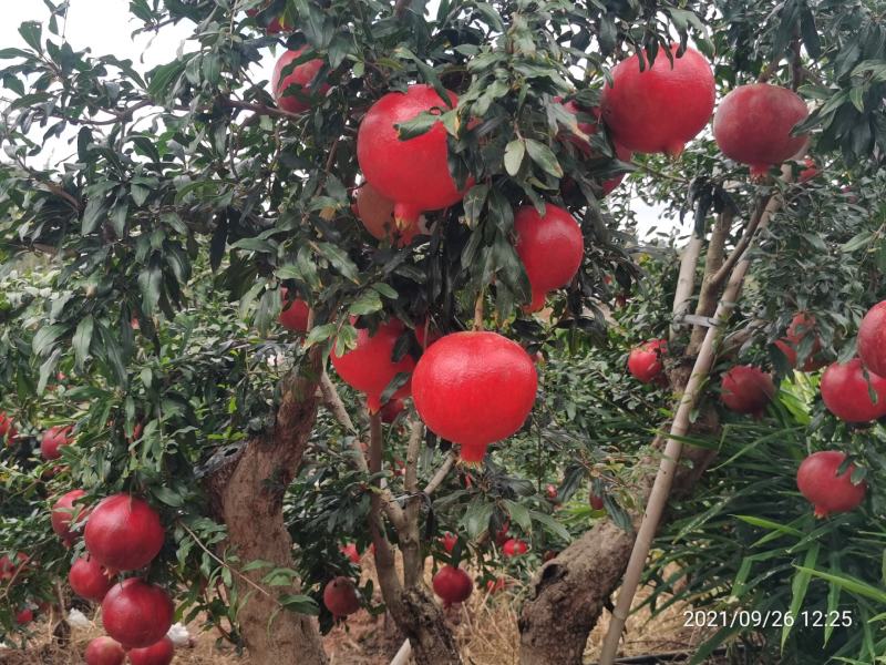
(1) What's the range from the camera to the red pomegranate seen at (x=408, y=157)? (in metres)
Solution: 1.07 m.
(2) Find the real distance, not the image one, between the surface at (x=515, y=72) and the red pomegranate seen at (x=408, y=157). (in metres)
Solution: 0.12 m.
(3) What distance separates the surface at (x=96, y=314) from the surface at (x=795, y=0)? (in metres)
Solution: 0.86 m.
(4) Depth reading at the surface at (x=515, y=72)? (in metres)
Solution: 1.04 m.
(5) Depth check: which is nearer the camera, the surface at (x=795, y=0) or the surface at (x=363, y=93)?
Solution: The surface at (x=363, y=93).
